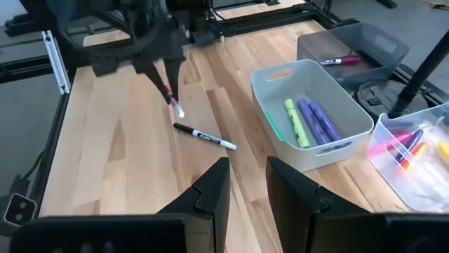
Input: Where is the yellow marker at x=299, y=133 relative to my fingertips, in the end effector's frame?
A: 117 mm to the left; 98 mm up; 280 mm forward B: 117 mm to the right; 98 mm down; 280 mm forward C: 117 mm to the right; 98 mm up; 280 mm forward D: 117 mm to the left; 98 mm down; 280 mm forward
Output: B: 117 mm to the right; 98 mm down; 280 mm forward
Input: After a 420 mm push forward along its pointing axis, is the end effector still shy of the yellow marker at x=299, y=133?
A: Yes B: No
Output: B: No
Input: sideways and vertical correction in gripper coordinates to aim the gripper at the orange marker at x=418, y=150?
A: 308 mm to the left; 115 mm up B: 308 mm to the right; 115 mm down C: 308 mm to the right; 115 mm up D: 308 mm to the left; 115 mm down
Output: B: 308 mm to the right; 115 mm down
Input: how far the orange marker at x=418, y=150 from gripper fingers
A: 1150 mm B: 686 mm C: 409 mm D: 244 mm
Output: C: 409 mm
